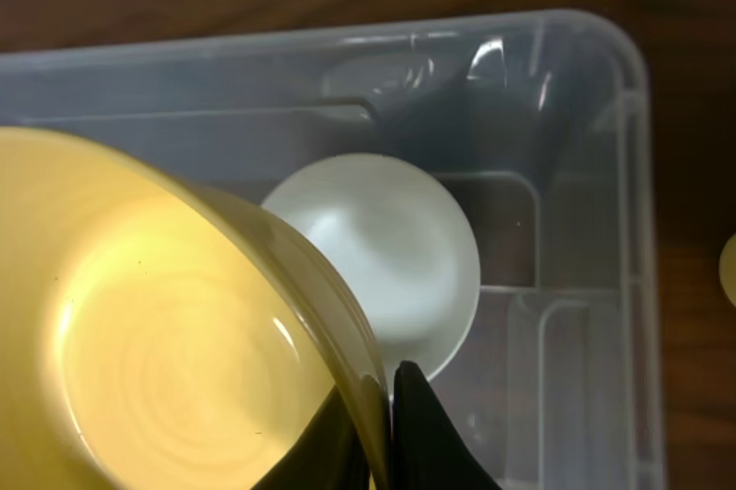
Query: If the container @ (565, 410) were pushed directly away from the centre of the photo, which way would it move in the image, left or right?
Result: right
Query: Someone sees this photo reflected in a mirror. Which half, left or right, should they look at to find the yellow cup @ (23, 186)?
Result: right
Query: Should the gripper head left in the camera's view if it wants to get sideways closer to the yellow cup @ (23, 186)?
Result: yes
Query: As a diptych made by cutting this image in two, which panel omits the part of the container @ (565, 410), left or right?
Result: left
